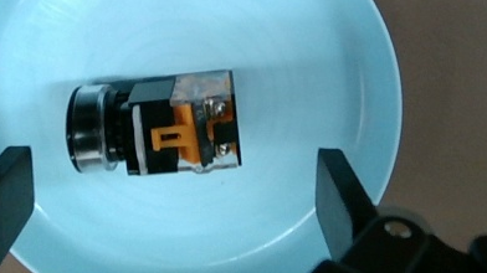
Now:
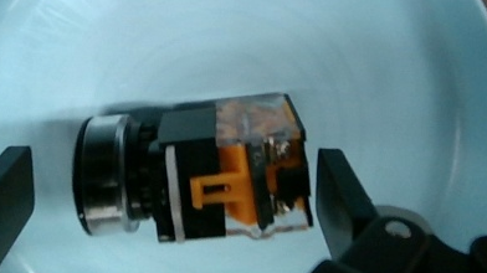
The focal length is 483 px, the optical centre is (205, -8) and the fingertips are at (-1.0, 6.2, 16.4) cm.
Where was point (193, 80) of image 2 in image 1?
[160, 58]
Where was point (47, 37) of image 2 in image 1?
[48, 26]
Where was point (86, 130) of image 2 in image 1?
[76, 96]
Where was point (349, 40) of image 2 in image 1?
[280, 30]
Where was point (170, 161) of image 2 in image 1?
[136, 116]
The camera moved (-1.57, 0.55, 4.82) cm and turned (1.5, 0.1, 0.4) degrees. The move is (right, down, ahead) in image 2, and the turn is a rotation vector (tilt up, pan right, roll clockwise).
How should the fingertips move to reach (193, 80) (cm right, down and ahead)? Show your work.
Match in image 1: (160, 58)
Lens distortion: small
Corrected for the turn = (160, 58) rotated by (-1.5, -0.1, -0.4) degrees = (159, 71)
Shift in x = 159 − 193 = -34 px
Pixels from centre = 159 − 205 = -46 px
Depth = (focal length × move right − pixels from centre × move ahead) ÷ shift = (483 × (-1.57) − (-46) × 4.82) ÷ (-34) = (-758.31 − (-221.72)) ÷ (-34) = -536.59 ÷ (-34) = 15.8 cm
Right of the camera = (x − centre x) × depth ÷ focal length = (193 − 205) × 15.8 ÷ 483 = -0.4 cm
Down from the camera = (y − centre y) × depth ÷ focal length = (80 − (-8)) × 15.8 ÷ 483 = 2.9 cm
Offset = (right, down, depth) − fingertips = (-0.4, 2.9, 15.8) − (-1.0, 6.2, 16.4) = (0.6, -3.3, -0.6) cm
Is that point where the fingertips would close? no
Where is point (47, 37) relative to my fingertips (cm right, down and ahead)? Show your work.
Match in image 1: (48, 26)
Lens distortion: small
Corrected for the turn = (48, 26) rotated by (-1.5, -0.1, -0.4) degrees = (47, 40)
Shift in y = 40 − 37 = 3 px, too small to triangulate
Estimated depth ≈ 15.8 cm
Right of the camera = (x − centre x) × depth ÷ focal length = (47 − 205) × 15.8 ÷ 483 = -5.2 cm
Down from the camera = (y − centre y) × depth ÷ focal length = (37 − (-8)) × 15.8 ÷ 483 = 1.5 cm
Offset = (right, down, depth) − fingertips = (-5.2, 1.5, 15.8) − (-1.0, 6.2, 16.4) = (-4.2, -4.7, -0.6) cm
Is that point where the fingertips would close? no
